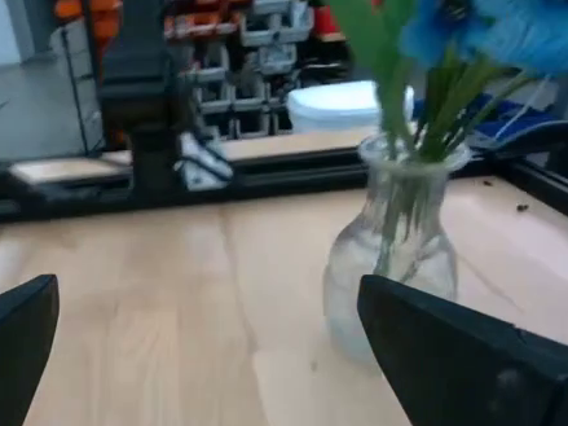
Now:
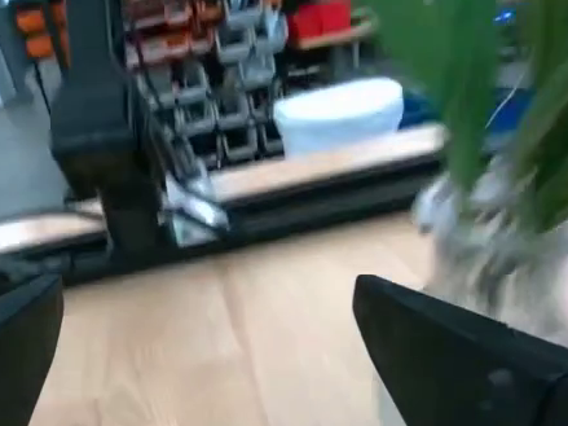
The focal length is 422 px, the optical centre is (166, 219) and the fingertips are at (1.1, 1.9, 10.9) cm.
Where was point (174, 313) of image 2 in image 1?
[179, 244]
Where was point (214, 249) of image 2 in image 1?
[217, 197]
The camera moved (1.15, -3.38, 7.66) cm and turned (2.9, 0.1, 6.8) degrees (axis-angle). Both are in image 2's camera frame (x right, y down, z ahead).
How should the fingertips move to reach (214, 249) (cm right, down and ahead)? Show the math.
Same point in image 1: (217, 197)
Lens distortion: small
Corrected for the turn = (217, 197) rotated by (-2.9, -0.1, -6.8) degrees = (214, 213)
Shift in y = 213 - 249 = -36 px
Pixels from centre = 213 - 219 = -6 px
Depth = (focal length × move down - pixels from centre × move ahead) / shift = (422 × (-3.38) - (-6) × 7.66) / (-36) = (-1426.36 - (-45.96)) / (-36) = -1380.4 / (-36) = 38.3 cm
Right of the camera = (x - centre x) × depth / focal length = (214 - 166) × 38.3 / 422 = 4.4 cm
Down from the camera = (y - centre y) × depth / focal length = (249 - 219) × 38.3 / 422 = 2.7 cm
Offset = (right, down, depth) - fingertips = (4.4, 2.7, 38.3) - (1.1, 1.9, 10.9) = (3.3, 0.8, 27.4) cm
Is that point where the fingertips would close? no
